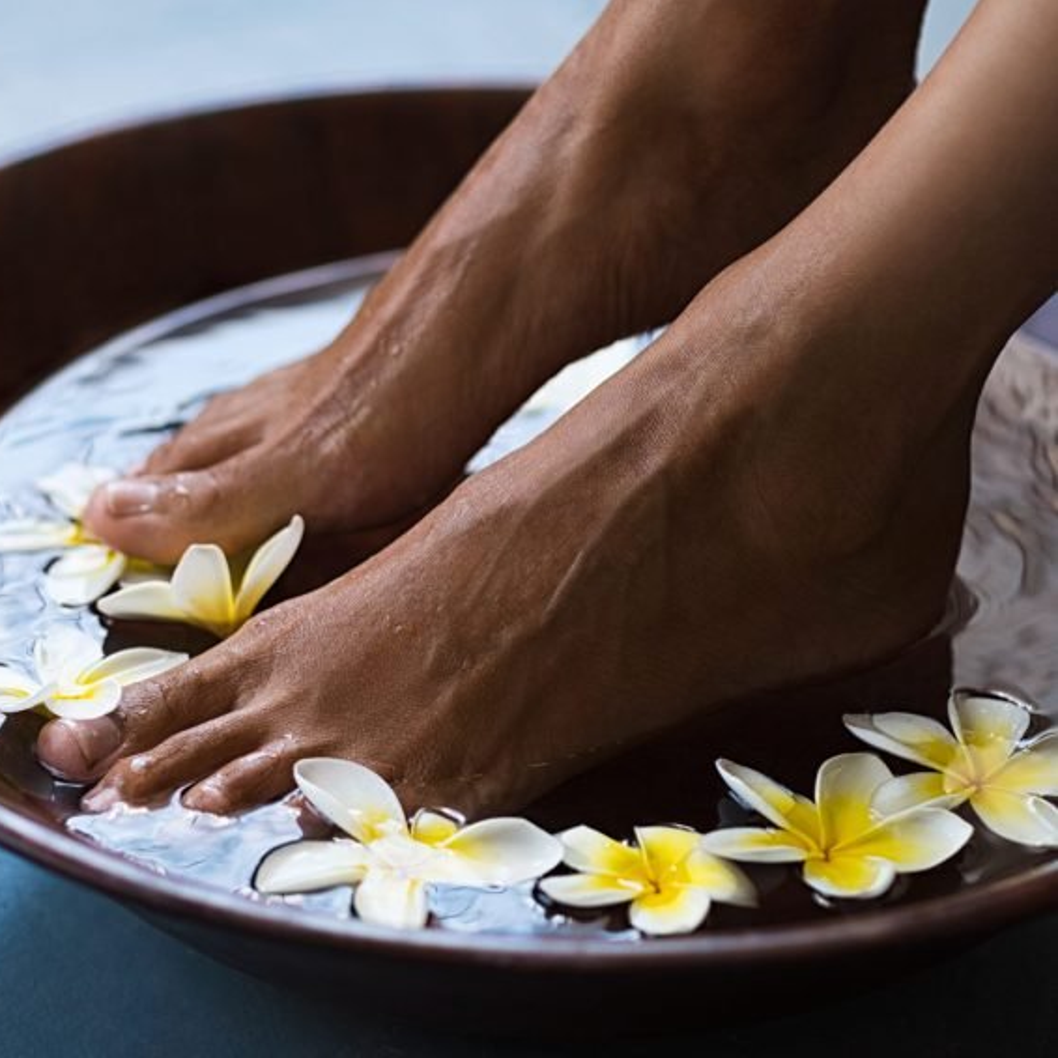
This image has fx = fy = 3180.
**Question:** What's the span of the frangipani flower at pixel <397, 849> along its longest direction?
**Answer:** My estimate is 2.5 inches.

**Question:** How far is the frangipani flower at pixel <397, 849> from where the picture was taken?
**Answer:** The depth is 27.6 inches.

